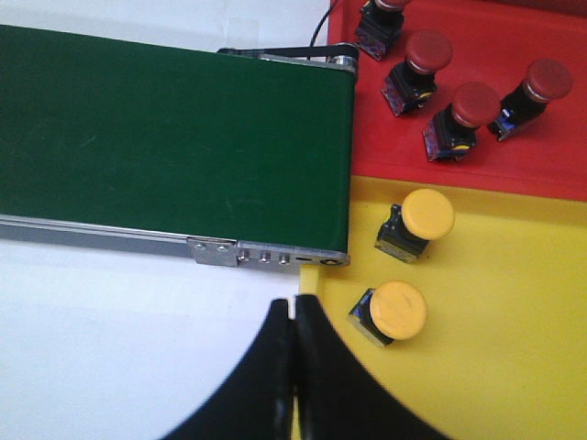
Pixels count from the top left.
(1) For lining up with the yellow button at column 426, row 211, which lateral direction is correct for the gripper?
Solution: Right
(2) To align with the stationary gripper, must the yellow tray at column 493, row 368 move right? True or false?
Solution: False
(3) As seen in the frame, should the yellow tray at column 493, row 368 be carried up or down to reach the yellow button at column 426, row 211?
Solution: Up
